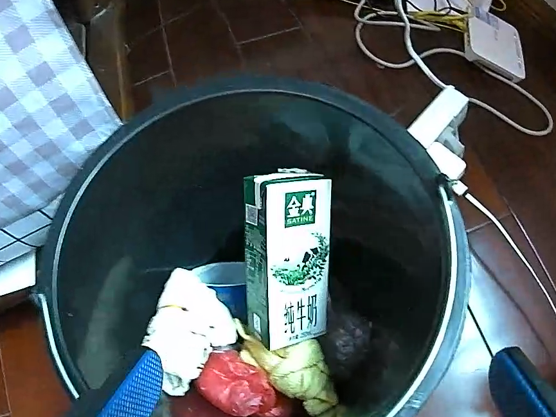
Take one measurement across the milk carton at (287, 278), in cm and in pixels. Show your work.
Physical size ≈ 13.5 cm
Edges: (287, 170), (287, 345)
Size in the image = 345 - 170 = 175 px
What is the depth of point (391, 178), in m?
0.238
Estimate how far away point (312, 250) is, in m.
0.296
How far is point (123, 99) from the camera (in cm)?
48.0
